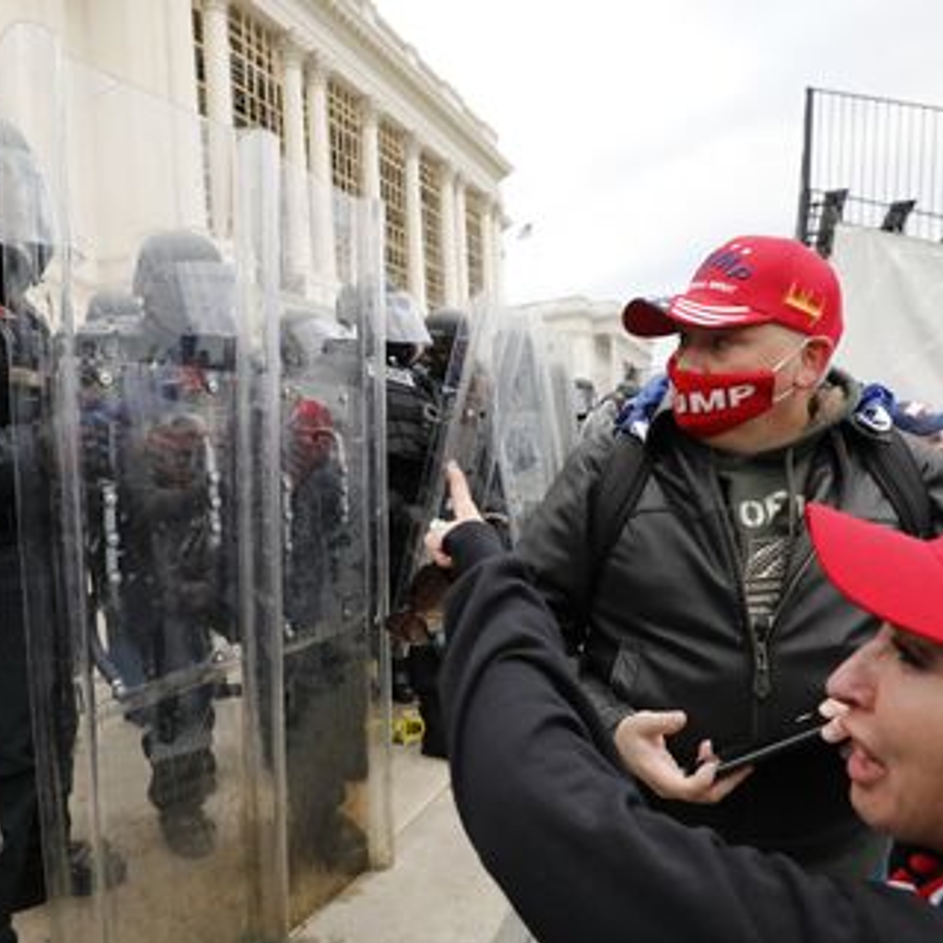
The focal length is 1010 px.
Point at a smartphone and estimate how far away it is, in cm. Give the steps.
Location: (776, 744)
Opposite edges: (717, 773), (826, 720)
Apparent size = √((826 − 717)² + (773 − 720)²) = 121 px
Real size ≈ 15.0 cm
Distance = focal length × real size ÷ apparent size = 1010 × 15.0 ÷ 121 = 125.2 cm
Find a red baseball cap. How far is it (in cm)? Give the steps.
Location: (749, 293)
Opposite edges: (626, 307), (838, 281)
Apparent size = √((838 − 626)² + (307 − 281)²) = 214 px
Real size ≈ 29.2 cm
Distance = focal length × real size ÷ apparent size = 1010 × 29.2 ÷ 214 = 137.8 cm
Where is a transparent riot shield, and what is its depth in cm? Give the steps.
Location: (334, 555)
Opposite edges: (322, 903), (334, 195)
Apparent size = √((334 − 322)² + (903 − 195)²) = 708 px
Real size ≈ 157.6 cm
Distance = focal length × real size ÷ apparent size = 1010 × 157.6 ÷ 708 = 224.8 cm
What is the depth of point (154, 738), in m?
1.847
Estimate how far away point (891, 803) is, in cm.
85.8
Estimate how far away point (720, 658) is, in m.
1.341
